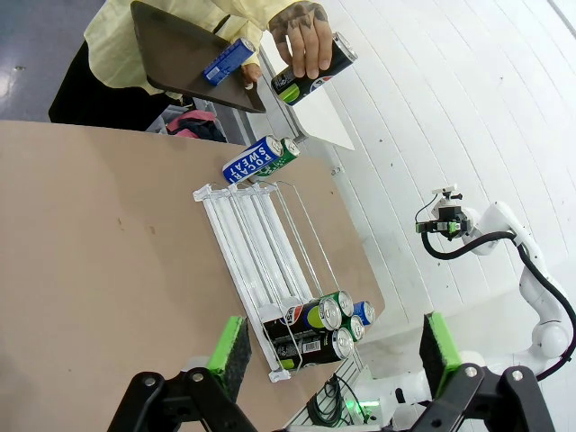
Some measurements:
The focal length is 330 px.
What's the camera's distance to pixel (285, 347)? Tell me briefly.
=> The camera is separated from pixel (285, 347) by 55 centimeters.
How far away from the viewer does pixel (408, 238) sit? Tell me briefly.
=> From the viewpoint of this photo, pixel (408, 238) is 202 centimeters away.
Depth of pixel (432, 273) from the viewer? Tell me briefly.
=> Pixel (432, 273) sits 194 centimeters from the camera.
